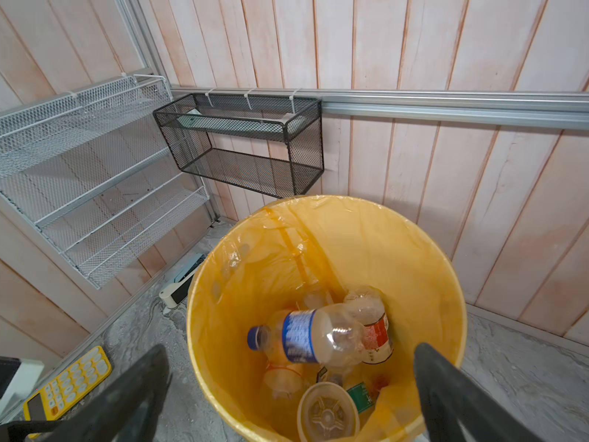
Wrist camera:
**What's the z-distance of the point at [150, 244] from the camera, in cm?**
57.9 centimetres

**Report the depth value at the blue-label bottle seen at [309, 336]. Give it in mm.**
292 millimetres

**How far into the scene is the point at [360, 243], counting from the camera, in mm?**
364 millimetres

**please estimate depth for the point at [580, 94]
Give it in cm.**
28.4 centimetres

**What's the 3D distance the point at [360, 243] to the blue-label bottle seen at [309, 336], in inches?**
5.7 inches

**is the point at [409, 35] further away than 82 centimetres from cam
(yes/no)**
no

